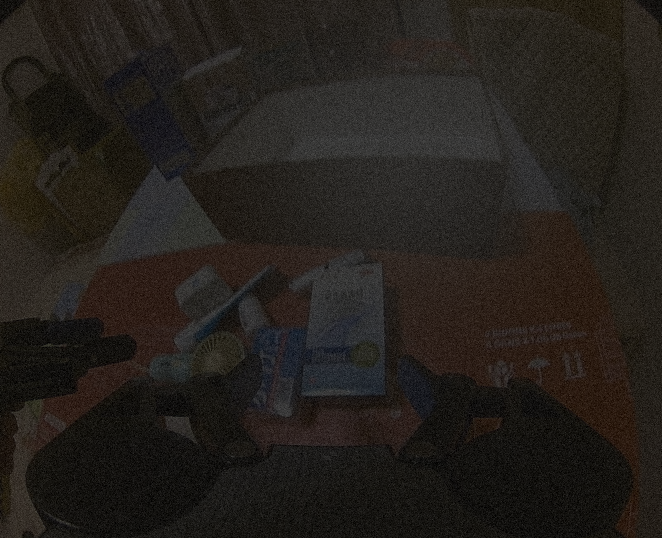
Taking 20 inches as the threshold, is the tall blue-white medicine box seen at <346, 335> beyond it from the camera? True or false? False.
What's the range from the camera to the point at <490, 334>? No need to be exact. Somewhere near 10 inches.
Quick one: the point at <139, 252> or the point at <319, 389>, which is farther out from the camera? That's the point at <139, 252>.
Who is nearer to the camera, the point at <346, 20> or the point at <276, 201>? The point at <276, 201> is nearer the lens.
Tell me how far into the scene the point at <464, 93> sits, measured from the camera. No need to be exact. Looks like 14 inches.
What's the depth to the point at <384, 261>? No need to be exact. The camera is 13 inches from the point at <384, 261>.
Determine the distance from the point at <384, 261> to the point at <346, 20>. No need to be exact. Looks like 17 inches.
